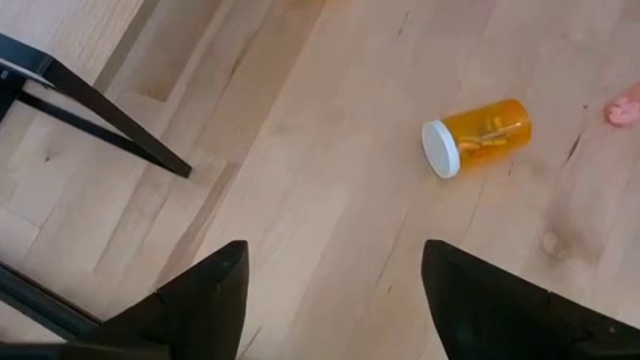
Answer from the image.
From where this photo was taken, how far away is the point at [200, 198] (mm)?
The point at [200, 198] sits about 348 mm away.

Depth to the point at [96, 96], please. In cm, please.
Depth: 21.2 cm.

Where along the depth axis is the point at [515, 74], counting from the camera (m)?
Maybe 0.359 m.

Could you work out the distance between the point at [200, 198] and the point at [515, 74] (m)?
Roughly 0.283 m.

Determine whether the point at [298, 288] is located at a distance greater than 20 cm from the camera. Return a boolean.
true

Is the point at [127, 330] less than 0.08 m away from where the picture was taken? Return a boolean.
true

